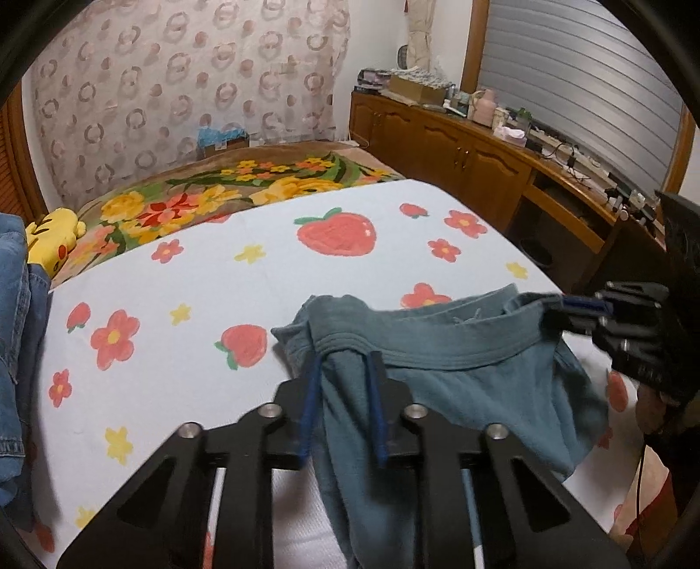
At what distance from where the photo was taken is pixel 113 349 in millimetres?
144

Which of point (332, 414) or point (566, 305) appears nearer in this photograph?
point (332, 414)

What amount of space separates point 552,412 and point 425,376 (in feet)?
0.332

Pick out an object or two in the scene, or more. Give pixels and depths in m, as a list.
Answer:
- teal pants (438,372): 0.134 m
- floral blanket (210,192): 0.824 m
- strawberry-and-flower sheet (263,271): 0.209 m
- wooden cabinet (459,144): 1.119 m

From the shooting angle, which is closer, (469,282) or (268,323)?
(268,323)

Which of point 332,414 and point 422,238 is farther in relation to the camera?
point 422,238

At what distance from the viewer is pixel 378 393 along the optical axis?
0.088 m

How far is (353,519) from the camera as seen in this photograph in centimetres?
8.7

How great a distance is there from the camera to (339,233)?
9.83 inches

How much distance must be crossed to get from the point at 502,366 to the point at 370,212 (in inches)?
8.00

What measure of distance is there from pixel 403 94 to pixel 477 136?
0.652 m

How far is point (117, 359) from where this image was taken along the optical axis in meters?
0.140

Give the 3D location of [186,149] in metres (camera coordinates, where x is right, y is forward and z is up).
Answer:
(-1.066, 1.428, 0.992)

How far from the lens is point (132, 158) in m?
1.250

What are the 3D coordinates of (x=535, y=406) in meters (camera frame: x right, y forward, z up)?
(0.121, 0.127, -0.070)

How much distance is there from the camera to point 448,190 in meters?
1.295

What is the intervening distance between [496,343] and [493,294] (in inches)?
2.15

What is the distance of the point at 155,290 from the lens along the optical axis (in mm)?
186
